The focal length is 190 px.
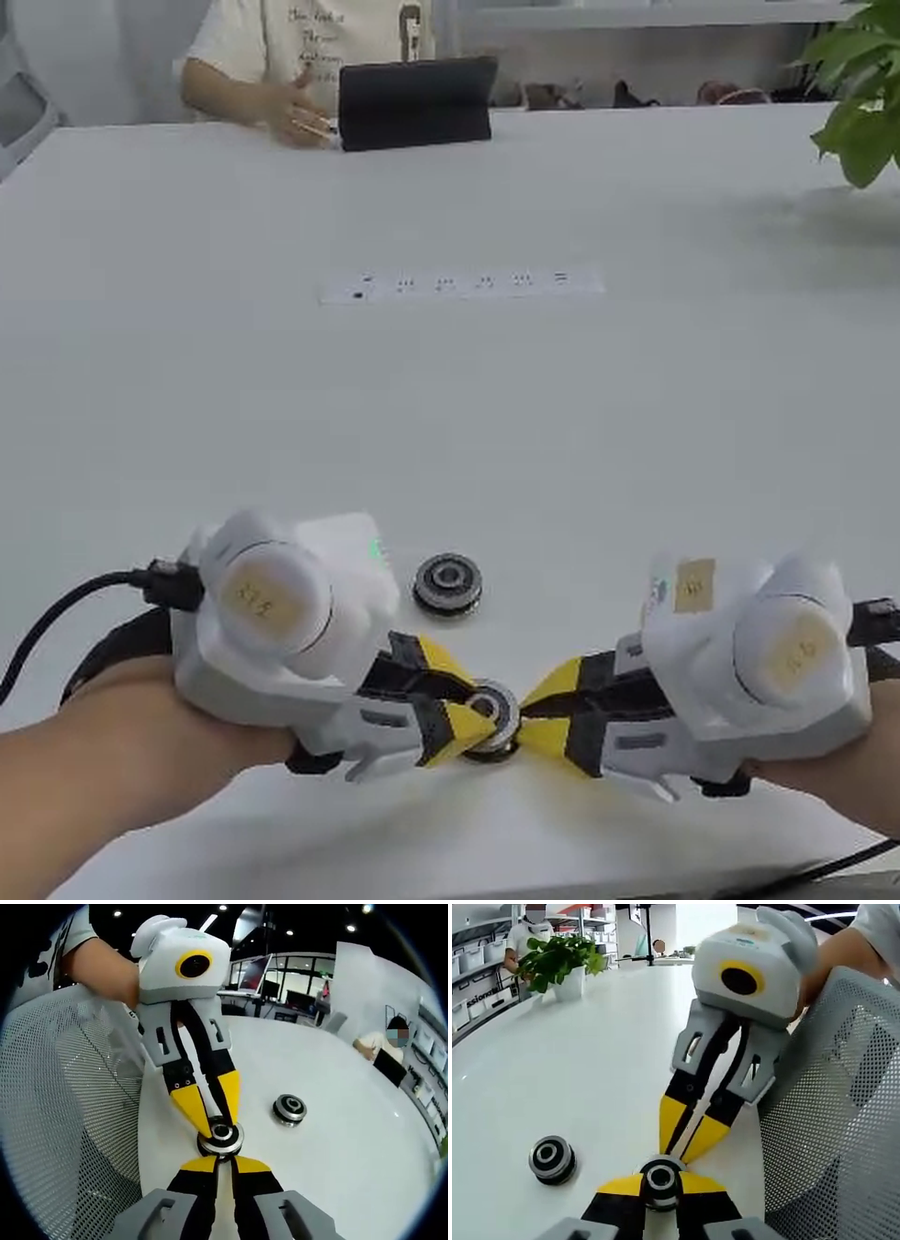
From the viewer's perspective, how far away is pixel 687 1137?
0.168 meters

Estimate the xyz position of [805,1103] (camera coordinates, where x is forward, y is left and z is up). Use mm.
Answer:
(164, -132, -29)

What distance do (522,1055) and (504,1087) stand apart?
0.362 feet

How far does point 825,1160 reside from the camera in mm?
114

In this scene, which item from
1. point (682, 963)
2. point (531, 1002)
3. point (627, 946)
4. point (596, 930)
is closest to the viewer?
point (531, 1002)

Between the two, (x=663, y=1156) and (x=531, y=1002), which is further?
(x=531, y=1002)

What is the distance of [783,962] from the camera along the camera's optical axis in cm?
8.1

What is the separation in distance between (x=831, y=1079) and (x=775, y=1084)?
0.081 metres

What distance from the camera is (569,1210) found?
10.4 cm

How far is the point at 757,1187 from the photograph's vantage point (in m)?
0.126

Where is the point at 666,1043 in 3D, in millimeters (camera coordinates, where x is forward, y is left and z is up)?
(314, 14, 47)

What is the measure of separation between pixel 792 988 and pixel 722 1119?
0.099m

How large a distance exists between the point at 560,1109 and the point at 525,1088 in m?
0.089

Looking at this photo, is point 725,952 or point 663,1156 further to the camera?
point 663,1156

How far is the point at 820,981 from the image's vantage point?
15.9 centimetres

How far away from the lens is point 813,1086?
16.3cm

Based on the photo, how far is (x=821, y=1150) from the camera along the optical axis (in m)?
0.123

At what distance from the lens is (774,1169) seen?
0.154 m

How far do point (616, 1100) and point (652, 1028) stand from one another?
196mm

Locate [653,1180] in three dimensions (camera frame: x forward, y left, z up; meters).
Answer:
(0.114, 0.015, -0.072)

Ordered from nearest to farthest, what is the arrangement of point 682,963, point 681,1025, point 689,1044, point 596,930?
point 689,1044, point 681,1025, point 682,963, point 596,930

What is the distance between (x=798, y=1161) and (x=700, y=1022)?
0.152 metres

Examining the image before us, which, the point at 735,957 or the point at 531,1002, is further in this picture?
the point at 531,1002
